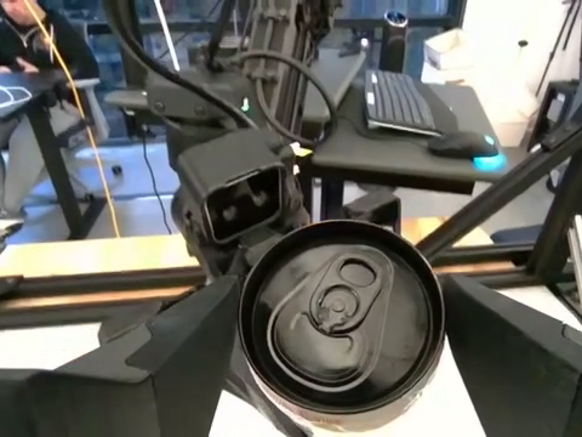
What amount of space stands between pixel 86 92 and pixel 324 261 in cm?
259.0

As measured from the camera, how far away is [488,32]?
231.5 centimetres

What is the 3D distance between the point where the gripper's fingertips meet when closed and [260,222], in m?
0.11

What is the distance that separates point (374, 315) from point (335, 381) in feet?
0.06

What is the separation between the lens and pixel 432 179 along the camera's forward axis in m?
0.65

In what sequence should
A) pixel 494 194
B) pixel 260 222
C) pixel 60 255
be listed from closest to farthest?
pixel 260 222 < pixel 494 194 < pixel 60 255

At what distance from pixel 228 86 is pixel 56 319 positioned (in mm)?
356

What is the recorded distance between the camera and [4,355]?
41.3 cm

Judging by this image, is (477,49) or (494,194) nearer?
(494,194)

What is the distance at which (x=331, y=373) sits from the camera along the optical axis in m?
0.09

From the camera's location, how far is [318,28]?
16.03 inches

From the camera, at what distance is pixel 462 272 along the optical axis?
0.50 m

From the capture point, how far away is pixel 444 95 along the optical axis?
2.987ft

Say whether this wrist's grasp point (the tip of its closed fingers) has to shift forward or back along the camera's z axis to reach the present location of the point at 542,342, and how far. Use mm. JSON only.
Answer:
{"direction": "back", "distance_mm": 44}

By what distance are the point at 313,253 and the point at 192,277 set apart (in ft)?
1.31

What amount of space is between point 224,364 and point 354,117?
0.76m

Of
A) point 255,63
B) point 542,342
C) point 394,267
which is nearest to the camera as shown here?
point 542,342

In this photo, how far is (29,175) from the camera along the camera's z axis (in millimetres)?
1957

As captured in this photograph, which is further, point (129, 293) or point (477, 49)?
point (477, 49)

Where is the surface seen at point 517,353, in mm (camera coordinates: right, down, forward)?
(42, 25, 71)

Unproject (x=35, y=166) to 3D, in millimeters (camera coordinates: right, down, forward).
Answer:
(-1260, -254, 1950)

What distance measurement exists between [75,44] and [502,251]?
249.6cm

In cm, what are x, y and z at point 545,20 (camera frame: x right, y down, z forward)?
(151.8, -118.4, 230.0)

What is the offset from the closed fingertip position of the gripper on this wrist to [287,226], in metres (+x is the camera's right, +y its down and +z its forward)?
(-0.014, -0.016, 0.117)

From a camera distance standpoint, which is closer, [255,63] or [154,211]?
[255,63]

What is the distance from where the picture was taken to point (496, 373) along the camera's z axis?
78 millimetres

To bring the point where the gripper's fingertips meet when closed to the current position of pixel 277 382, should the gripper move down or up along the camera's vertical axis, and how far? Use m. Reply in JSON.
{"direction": "down", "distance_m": 0.019}
